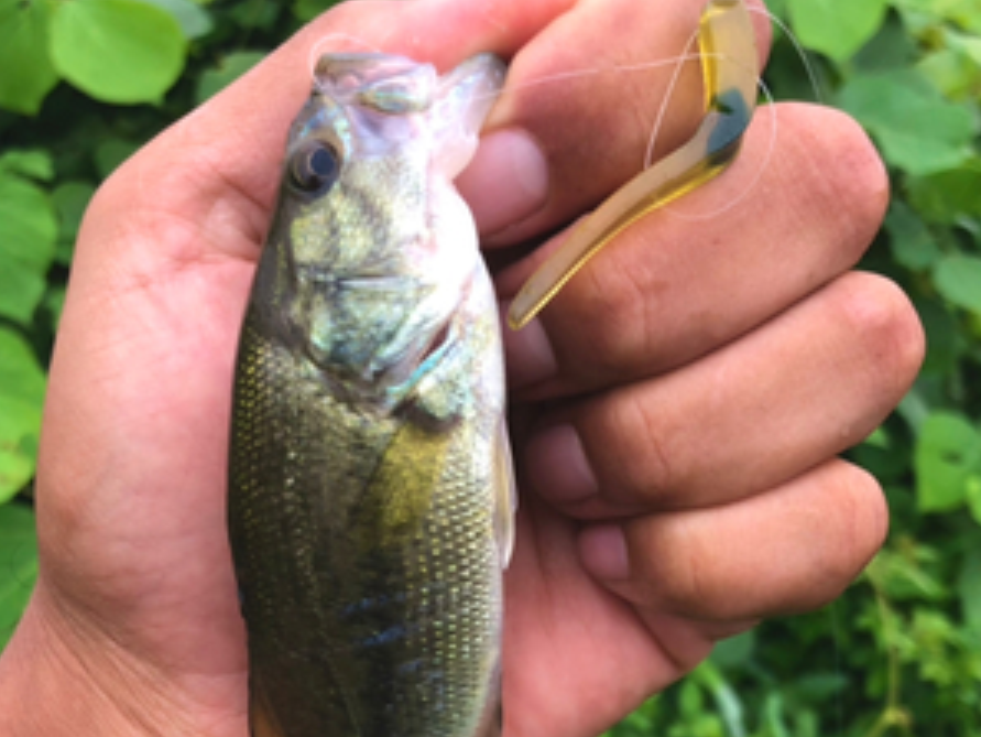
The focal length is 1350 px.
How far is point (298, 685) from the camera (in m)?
0.198
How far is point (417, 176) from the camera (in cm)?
19.2
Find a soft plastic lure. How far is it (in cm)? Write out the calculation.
Position in the image: (675, 166)
Opposite edges: (523, 325), (751, 24)
Span in pixels = sqrt((751 - 523)**2 + (325 - 24)**2) = 378 px
True span ~ 5.3 cm
Depth = focal length * true span / span in pixels = 1350 * 5.3 / 378 = 18.9 cm
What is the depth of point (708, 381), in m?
0.218
